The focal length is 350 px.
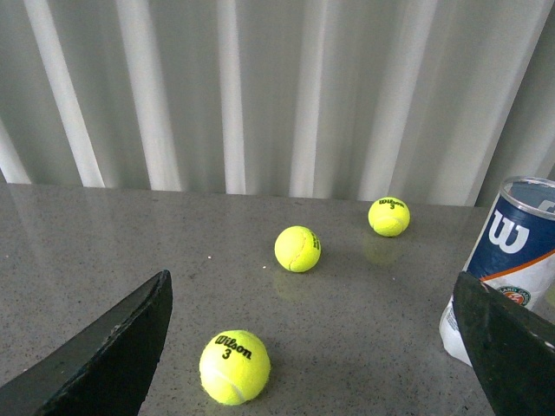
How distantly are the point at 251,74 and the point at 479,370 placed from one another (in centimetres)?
57.2

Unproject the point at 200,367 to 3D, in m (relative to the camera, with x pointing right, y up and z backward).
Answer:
(-0.072, -0.147, -0.326)

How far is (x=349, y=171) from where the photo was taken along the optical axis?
2.327 ft

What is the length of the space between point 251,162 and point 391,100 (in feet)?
0.913

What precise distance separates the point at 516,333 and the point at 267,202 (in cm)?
62.4

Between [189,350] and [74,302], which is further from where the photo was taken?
[74,302]

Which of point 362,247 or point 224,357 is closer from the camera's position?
point 224,357

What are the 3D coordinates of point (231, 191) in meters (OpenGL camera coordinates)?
(-0.094, 0.046, -0.723)

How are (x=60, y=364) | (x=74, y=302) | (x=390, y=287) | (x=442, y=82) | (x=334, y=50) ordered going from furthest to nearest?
1. (x=442, y=82)
2. (x=334, y=50)
3. (x=390, y=287)
4. (x=74, y=302)
5. (x=60, y=364)

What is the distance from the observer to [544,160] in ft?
2.119

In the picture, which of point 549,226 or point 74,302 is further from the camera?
point 74,302

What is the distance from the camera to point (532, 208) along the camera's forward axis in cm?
28.3

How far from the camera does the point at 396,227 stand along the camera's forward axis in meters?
0.580

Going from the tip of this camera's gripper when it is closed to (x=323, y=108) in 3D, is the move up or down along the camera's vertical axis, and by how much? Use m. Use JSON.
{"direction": "up", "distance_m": 0.204}

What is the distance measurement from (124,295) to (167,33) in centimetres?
41.5

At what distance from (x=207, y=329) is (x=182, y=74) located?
1.437 ft

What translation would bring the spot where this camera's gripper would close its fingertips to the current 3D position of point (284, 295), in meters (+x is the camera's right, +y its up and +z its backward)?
(0.002, -0.091, -0.371)

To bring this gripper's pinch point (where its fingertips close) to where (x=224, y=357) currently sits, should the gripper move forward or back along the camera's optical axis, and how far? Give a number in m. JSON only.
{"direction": "forward", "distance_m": 0.215}

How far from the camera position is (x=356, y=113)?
63.8 cm

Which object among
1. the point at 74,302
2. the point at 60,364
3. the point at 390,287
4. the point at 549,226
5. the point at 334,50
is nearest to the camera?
the point at 60,364

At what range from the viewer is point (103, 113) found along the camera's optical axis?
0.642m

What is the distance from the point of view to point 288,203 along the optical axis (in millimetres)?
696

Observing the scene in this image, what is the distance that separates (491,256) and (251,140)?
444mm

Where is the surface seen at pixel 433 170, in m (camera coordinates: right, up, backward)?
(0.319, 0.088, -0.705)

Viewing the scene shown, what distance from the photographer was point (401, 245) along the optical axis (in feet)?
1.937

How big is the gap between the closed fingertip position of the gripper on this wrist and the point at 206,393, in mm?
303

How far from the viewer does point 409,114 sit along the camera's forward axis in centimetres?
61.1
